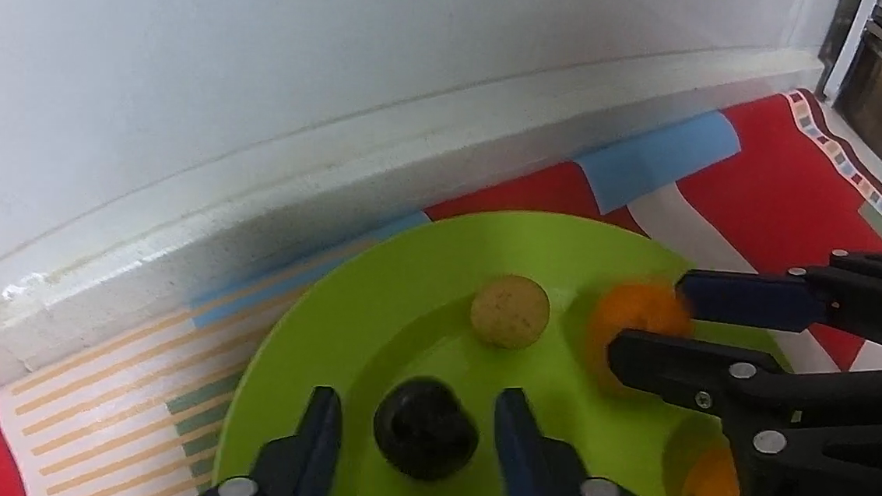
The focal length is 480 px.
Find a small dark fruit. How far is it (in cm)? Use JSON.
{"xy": [423, 428], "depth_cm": 13.4}
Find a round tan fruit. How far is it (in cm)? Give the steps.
Location: (509, 312)
Edges: (470, 306), (549, 317)
Size in the image = √((549 - 470)² + (317 - 306)²) = 80 px
Physical size ≈ 2.9 cm
Depth = focal length × physical size / size in the image = 480 × 2.9 / 80 = 17.4 cm
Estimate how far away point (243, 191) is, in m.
0.167
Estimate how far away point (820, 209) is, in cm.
24.5
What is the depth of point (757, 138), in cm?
27.7
